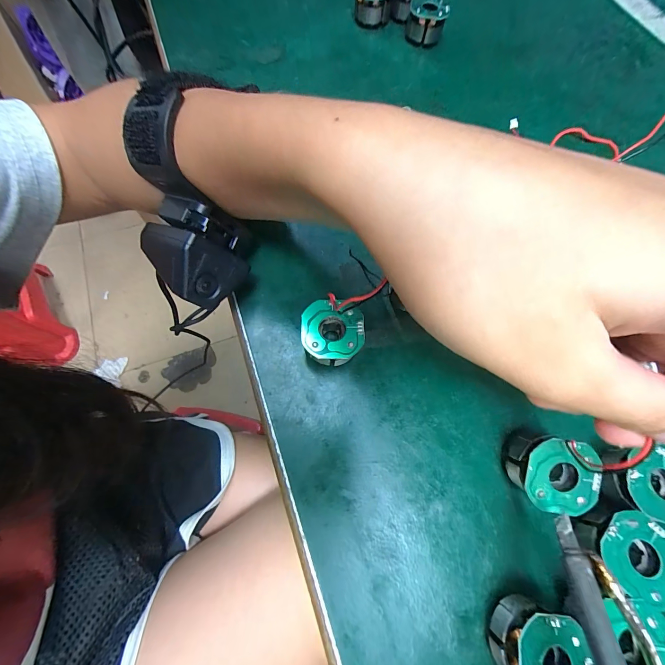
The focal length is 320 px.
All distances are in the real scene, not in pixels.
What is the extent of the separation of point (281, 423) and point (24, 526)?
0.195 m

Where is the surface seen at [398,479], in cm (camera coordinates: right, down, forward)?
(3.1, 7.0, 15.1)

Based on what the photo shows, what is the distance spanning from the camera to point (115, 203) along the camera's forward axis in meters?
0.201

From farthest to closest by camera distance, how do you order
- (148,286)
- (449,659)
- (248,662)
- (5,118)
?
(148,286)
(248,662)
(5,118)
(449,659)

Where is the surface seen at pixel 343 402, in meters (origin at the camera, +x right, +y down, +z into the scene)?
(0.006, 0.036, 0.162)

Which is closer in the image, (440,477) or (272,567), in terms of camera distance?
(440,477)

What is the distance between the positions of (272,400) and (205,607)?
0.169m

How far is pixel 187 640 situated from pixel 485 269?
0.941 feet

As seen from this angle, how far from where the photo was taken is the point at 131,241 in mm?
1075

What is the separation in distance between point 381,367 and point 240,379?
85.6cm

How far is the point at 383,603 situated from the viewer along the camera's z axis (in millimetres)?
134

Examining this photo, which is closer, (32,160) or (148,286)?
(32,160)

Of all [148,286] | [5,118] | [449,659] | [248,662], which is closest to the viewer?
[449,659]

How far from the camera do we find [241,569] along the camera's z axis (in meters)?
0.215

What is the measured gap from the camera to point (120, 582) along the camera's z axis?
0.234m

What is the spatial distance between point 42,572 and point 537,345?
1.005 ft

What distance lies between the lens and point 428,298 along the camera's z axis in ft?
0.237

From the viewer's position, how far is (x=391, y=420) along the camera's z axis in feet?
0.528

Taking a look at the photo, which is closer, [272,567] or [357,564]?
[357,564]

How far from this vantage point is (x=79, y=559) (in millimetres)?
227

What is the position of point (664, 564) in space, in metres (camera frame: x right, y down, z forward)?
(0.129, 0.090, 0.124)

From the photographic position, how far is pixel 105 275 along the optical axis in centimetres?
103.1

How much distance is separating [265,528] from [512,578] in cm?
16.1
